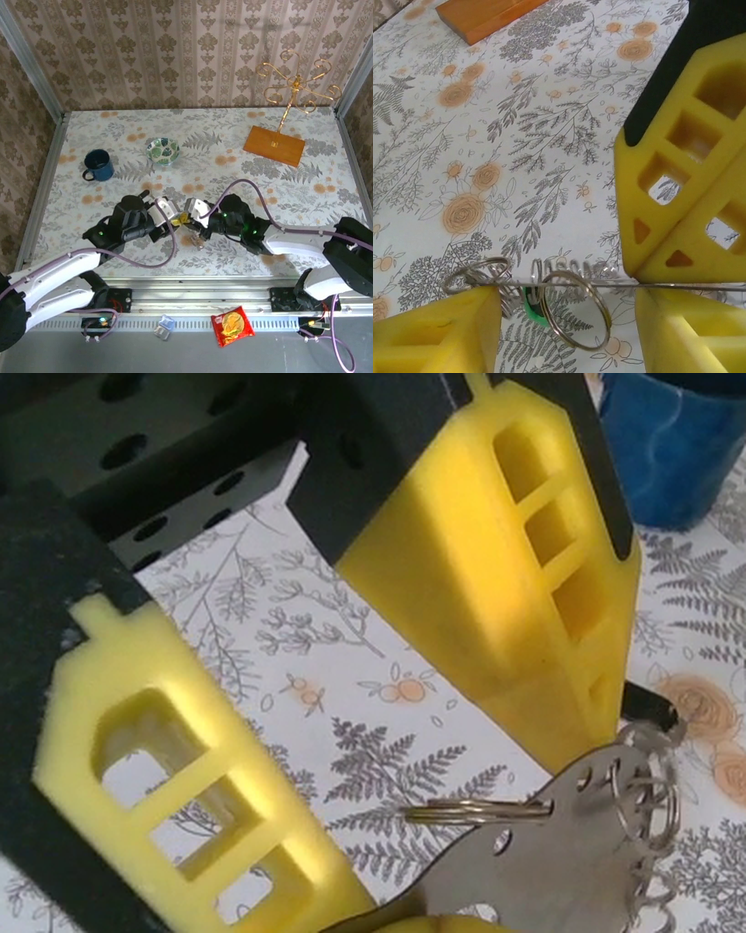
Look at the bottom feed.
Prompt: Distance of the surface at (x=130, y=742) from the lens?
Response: 8.7 cm

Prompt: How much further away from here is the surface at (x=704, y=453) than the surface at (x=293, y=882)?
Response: 28.8 cm

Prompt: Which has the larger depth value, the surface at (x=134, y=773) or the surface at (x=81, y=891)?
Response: the surface at (x=134, y=773)

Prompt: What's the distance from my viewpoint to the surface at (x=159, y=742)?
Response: 8.9 cm

